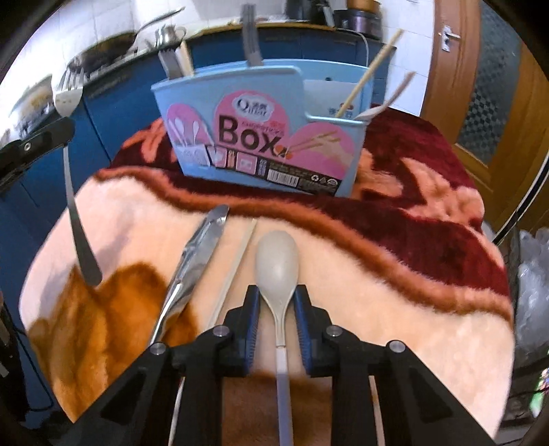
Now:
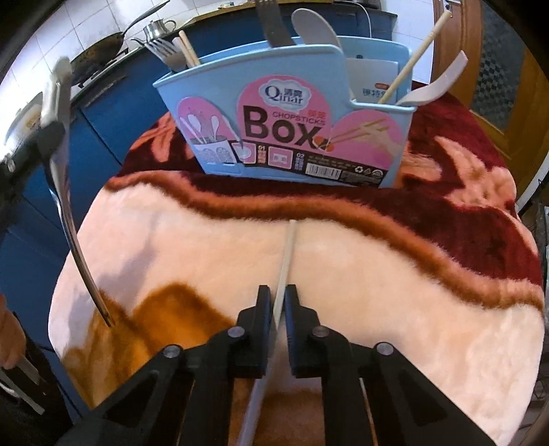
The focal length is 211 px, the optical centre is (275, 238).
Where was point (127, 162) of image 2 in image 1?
[117, 157]
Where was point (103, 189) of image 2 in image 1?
[91, 178]
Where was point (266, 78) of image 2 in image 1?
[239, 92]
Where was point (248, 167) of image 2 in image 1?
[219, 171]
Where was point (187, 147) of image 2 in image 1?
[172, 151]
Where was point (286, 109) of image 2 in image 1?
[253, 119]
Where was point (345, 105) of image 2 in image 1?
[302, 118]
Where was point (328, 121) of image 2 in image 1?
[286, 132]
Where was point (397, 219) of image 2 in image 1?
[345, 222]
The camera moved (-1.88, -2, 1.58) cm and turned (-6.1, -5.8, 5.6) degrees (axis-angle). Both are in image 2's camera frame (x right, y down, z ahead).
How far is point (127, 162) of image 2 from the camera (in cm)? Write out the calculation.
Match in image 1: (117, 157)
Lens distortion: too large to triangulate
Depth by eye ≈ 27.2 cm
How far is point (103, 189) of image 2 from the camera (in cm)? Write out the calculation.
Match in image 1: (91, 178)
Lens distortion: too large to triangulate
Depth by eye ≈ 24.9 cm
